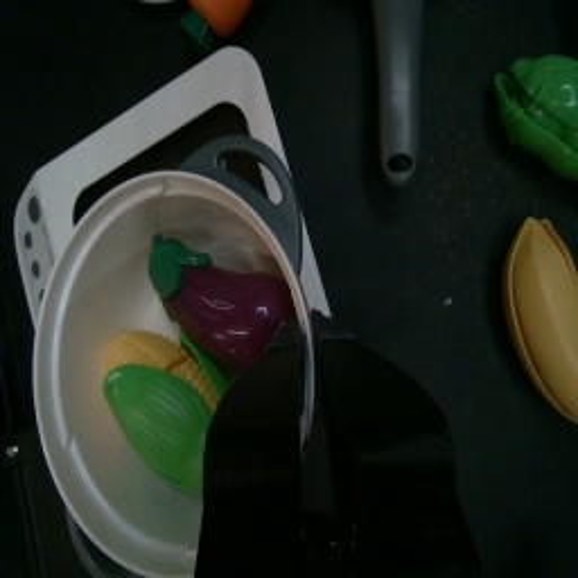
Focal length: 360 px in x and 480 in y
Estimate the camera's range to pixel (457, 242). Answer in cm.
Approx. 19.6 cm

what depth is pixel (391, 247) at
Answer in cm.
Approx. 20.1 cm

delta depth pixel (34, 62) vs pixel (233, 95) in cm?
Approx. 3.2 cm

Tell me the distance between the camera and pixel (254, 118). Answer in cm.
Approx. 19.8 cm

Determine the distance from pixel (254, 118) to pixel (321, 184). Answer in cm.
Approx. 4.7 cm

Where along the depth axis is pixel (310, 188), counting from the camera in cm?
Approx. 20.7 cm

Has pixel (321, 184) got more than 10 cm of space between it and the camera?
Yes

